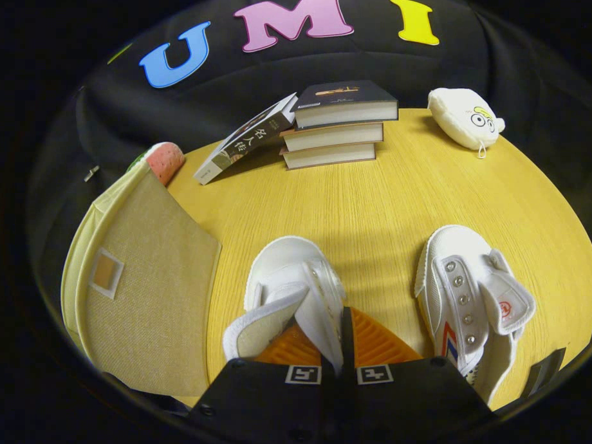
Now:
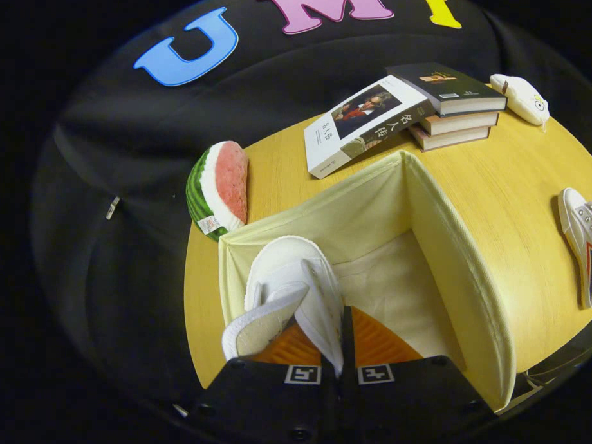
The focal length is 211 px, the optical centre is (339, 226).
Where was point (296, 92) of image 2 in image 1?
[242, 108]
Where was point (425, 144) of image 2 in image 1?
[288, 162]
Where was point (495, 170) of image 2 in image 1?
[351, 195]
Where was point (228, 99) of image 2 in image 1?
[190, 106]
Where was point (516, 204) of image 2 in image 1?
[349, 237]
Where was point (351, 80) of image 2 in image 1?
hidden
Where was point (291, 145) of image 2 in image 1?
hidden
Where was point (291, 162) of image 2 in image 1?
hidden
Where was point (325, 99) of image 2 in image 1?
hidden
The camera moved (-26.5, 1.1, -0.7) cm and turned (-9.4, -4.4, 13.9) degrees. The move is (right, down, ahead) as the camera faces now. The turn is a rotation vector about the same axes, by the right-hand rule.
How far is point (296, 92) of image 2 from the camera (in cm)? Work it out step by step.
Same point in image 1: (242, 108)
Lens distortion: too large to triangulate
Estimated depth ≈ 50.1 cm
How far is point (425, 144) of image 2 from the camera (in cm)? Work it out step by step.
Same point in image 1: (288, 162)
Lens distortion: too large to triangulate
Estimated depth ≈ 34.4 cm
